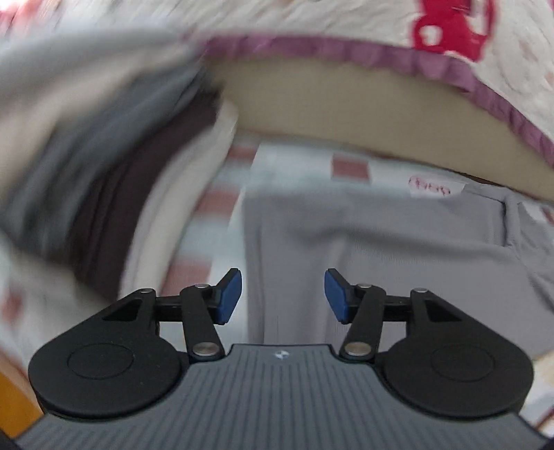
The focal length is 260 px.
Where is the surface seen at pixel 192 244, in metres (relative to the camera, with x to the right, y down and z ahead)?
(-0.109, 0.037, 0.313)

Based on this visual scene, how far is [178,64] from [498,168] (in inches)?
26.82

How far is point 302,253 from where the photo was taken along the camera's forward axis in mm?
315

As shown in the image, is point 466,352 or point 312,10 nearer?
point 466,352

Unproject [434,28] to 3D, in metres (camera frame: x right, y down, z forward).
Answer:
(0.254, -0.304, 0.280)

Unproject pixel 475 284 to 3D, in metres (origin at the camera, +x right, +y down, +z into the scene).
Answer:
(0.276, 0.098, 0.276)

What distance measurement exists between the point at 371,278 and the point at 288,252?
0.107 m

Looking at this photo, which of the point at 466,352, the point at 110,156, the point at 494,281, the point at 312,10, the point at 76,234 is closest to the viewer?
the point at 466,352

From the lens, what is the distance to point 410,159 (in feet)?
1.620

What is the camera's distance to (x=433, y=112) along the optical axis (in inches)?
16.07

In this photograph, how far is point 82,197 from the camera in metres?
0.173

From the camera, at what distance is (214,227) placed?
0.336 meters

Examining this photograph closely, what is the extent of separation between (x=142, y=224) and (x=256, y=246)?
140 millimetres

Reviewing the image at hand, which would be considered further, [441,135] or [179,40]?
[441,135]

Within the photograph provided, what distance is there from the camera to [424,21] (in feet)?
0.929

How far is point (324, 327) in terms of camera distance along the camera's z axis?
0.246m

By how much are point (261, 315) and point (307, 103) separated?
37.7 centimetres

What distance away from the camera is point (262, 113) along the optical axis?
47.7cm

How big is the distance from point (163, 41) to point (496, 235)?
0.596m

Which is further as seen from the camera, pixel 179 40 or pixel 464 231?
pixel 464 231

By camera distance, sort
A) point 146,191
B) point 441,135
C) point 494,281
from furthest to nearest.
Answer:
point 441,135 > point 494,281 > point 146,191

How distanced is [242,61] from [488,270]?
0.542 m

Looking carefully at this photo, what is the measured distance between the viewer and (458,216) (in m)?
0.381
